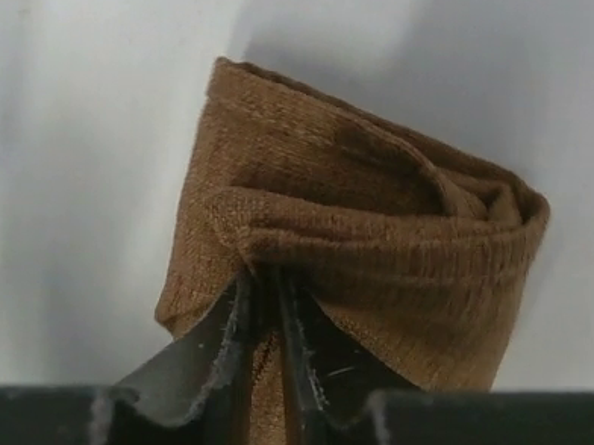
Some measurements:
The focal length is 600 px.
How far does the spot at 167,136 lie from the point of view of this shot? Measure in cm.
17.4 cm.
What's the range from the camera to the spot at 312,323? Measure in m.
0.109 m.
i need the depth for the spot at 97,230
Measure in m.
0.193 m.
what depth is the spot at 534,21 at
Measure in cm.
13.3 cm.
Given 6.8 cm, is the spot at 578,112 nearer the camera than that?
No.
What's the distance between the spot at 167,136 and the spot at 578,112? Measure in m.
0.109 m.
